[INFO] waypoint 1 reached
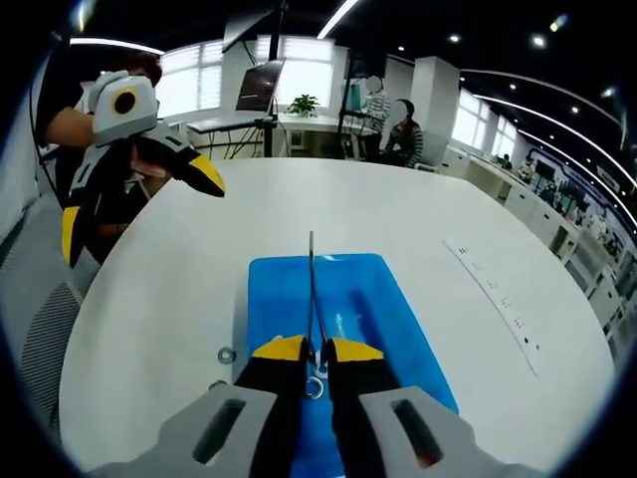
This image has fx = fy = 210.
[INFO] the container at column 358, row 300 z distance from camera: 8.4 inches
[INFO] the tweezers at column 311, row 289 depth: 7.7 inches
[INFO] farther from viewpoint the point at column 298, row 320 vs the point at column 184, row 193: The point at column 184, row 193
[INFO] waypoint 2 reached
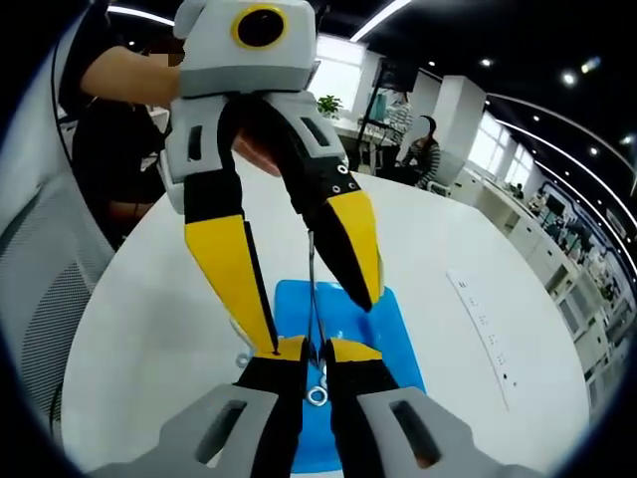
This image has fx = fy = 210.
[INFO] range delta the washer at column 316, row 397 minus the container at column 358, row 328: -2.8 inches
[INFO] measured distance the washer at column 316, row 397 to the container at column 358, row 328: 3.8 inches
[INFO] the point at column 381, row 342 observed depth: 7.9 inches
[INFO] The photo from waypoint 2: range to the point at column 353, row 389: 2.4 inches
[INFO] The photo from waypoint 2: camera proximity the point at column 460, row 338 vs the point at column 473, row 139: The point at column 460, row 338
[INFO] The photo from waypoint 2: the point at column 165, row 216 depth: 11.8 inches
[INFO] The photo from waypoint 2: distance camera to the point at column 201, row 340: 6.8 inches
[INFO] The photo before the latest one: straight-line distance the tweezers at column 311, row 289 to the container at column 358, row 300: 2.1 inches
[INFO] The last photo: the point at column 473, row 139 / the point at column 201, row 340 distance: 191.0 inches
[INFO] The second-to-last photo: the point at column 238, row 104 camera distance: 30.7 inches
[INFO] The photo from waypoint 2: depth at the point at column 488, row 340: 9.3 inches
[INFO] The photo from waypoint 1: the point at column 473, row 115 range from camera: 134.9 inches
